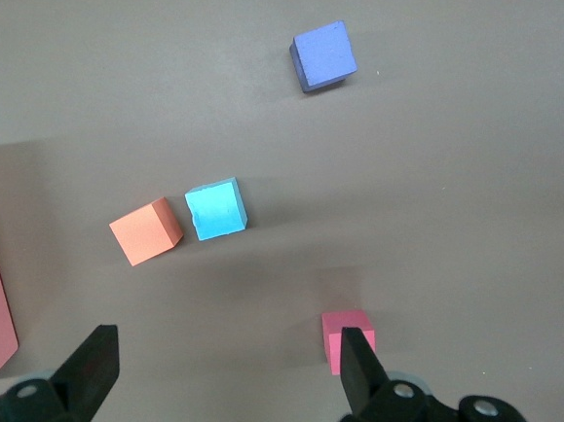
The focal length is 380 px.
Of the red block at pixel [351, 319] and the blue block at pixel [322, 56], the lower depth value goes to the blue block.
